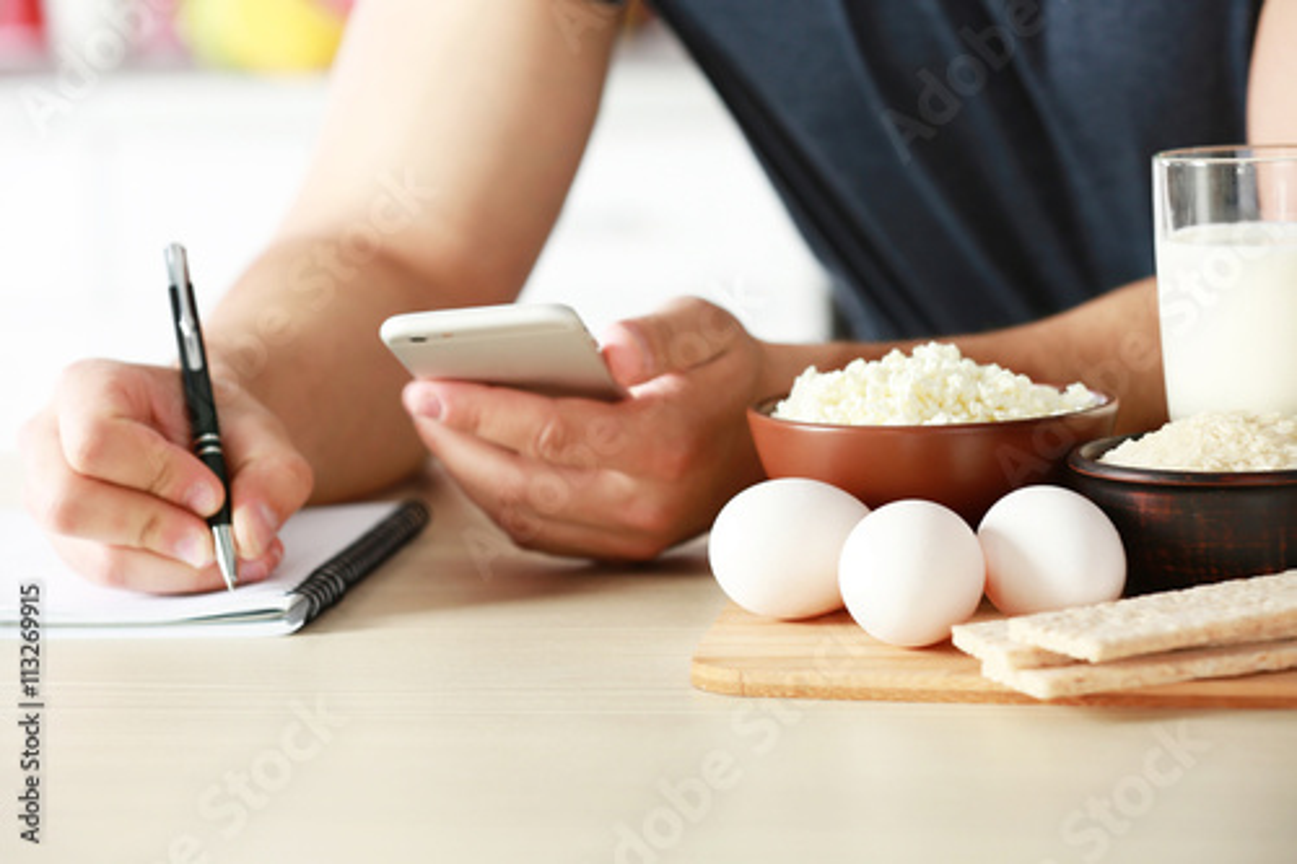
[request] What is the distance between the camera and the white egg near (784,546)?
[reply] 81.4 cm.
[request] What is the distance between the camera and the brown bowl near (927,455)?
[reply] 85.3 cm.
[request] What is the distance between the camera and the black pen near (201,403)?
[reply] 92.7 cm.
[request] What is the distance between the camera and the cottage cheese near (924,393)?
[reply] 87.0 cm.
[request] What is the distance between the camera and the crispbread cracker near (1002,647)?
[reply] 74.9 cm.
